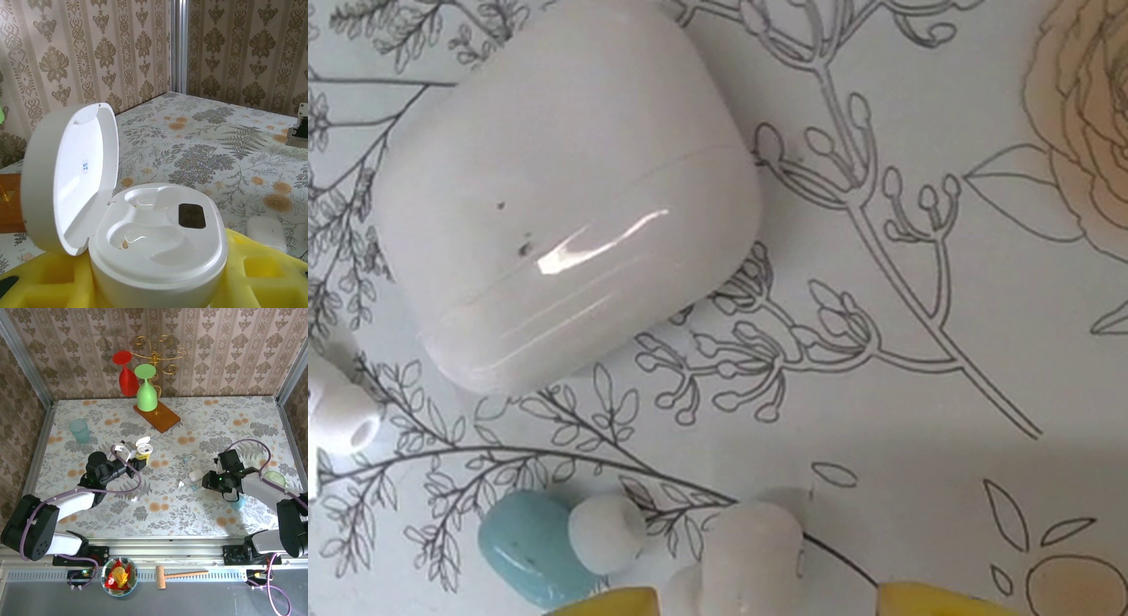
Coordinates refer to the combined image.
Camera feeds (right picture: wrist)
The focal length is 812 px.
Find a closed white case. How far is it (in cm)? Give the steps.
Position in the image: (566, 216)
Opposite edges: (482, 67), (640, 333)
Size in the image = √((640 - 482)² + (333 - 67)²) = 309 px
Physical size ≈ 4.3 cm
Distance from the camera = focal length × physical size / size in the image = 812 × 4.3 / 309 = 11.3 cm
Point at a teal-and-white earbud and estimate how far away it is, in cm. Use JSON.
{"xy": [557, 542], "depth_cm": 12.8}
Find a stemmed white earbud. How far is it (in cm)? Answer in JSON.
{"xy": [313, 417], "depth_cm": 14.5}
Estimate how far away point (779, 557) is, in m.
0.114
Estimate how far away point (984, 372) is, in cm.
10.7
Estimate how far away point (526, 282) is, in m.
0.110
